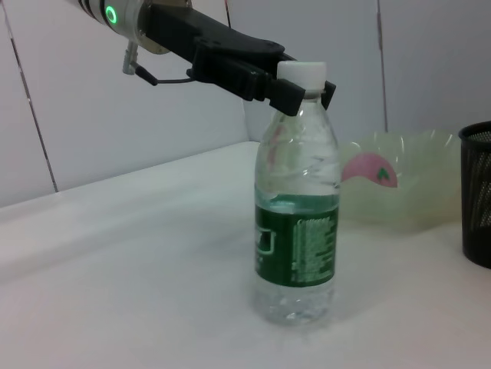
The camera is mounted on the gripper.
teleop here, will the white cap at (309, 76) fit between the pads at 4 centimetres open? Answer yes or no.
Yes.
the bottle at (297, 163) how wide
Measure in centimeters. Roughly is fine. Write numbers in words.
Six centimetres.
I wonder which is bigger, the bottle at (297, 163) or the white cap at (309, 76).
The bottle.
Tell me how far into the scene the white cap at (309, 76) sits, measured from the camera. Measure in centimeters. Roughly is fine. Write numbers in words.
Thirty centimetres.
How far does the bottle at (297, 163) lie from the point of view of this shot? Measure in centimeters. Roughly is fine. Write numbers in words.
Thirty-one centimetres.
